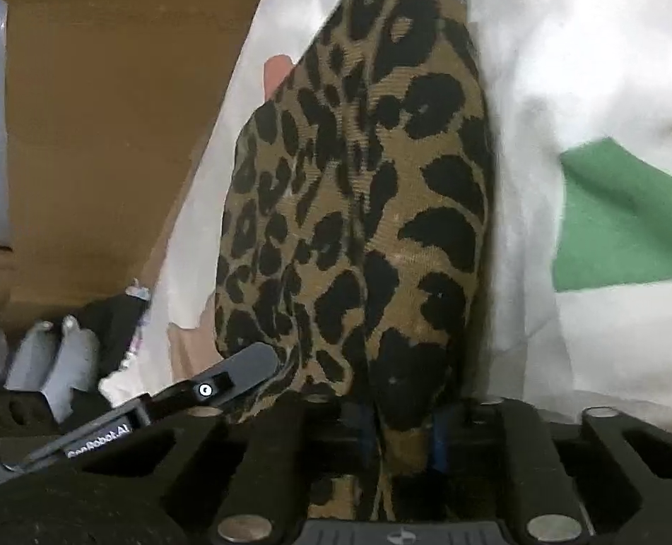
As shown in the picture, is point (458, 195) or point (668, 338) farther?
point (458, 195)

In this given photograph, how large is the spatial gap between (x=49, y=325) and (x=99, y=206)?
1.234ft

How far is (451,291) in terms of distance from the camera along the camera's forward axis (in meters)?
0.115

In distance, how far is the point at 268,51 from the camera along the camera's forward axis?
0.321m

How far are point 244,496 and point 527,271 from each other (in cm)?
9.8

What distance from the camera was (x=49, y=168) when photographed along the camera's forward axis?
0.531 meters

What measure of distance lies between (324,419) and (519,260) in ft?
0.235

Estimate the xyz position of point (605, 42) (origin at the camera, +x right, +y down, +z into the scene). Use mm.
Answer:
(64, -56, 107)

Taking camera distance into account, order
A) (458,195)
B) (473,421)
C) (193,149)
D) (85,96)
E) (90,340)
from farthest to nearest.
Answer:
(90,340)
(193,149)
(85,96)
(458,195)
(473,421)

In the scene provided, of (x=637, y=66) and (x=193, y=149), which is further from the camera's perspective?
(x=193, y=149)

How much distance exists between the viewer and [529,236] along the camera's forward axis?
0.133 m

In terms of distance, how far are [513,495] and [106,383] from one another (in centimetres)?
73.3

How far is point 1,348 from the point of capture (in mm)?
840

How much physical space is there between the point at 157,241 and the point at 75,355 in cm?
23.5

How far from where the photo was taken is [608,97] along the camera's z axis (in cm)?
10.6

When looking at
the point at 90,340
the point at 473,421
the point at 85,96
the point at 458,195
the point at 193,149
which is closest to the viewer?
the point at 473,421

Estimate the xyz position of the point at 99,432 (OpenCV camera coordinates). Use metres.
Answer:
(-0.113, 0.075, 0.222)

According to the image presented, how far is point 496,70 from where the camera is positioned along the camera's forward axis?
0.444 ft

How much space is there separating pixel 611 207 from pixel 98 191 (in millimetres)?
605

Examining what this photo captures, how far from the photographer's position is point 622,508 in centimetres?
6.0

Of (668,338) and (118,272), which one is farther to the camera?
(118,272)

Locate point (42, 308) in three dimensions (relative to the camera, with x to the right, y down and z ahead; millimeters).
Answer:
(-515, 66, 816)

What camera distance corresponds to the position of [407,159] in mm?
124
